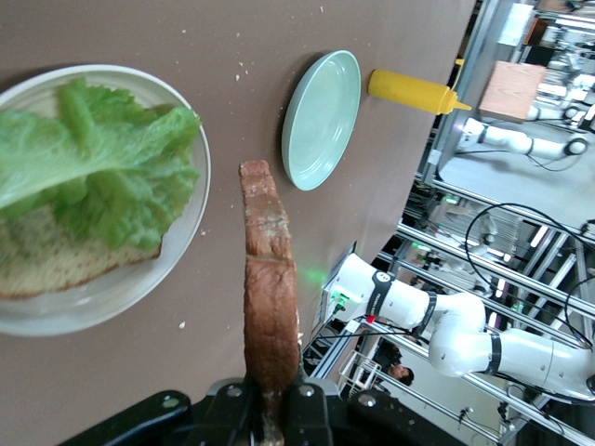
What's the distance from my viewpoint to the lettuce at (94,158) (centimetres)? The camera is 22.1 cm from the lettuce at (94,158).
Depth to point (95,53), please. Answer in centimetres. That's 23.5 cm.
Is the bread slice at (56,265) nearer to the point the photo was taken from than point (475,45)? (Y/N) Y
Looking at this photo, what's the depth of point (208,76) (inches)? Roughly 12.8 in.
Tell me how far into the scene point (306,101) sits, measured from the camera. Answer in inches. Around 18.5 in.
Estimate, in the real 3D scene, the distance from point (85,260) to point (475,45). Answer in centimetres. It's about 189.8 cm.
